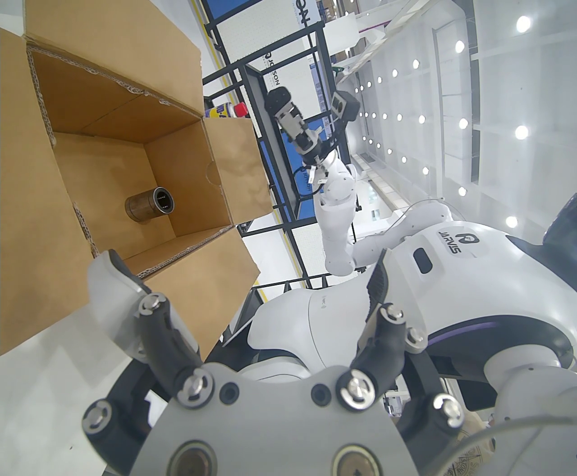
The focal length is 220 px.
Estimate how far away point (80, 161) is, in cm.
32.2
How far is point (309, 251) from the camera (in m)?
3.699
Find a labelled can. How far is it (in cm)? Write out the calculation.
Pixel: (151, 203)
Edges: (126, 213), (171, 197)
Size in the image = sqrt((171 - 126)**2 + (213 - 197)**2) = 48 px
Actual size ~ 8.4 cm
Depth = focal length * actual size / size in the image = 220 * 8.4 / 48 = 38.5 cm
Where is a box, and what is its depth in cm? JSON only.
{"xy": [103, 121], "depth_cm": 31.5}
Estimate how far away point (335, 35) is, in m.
3.636
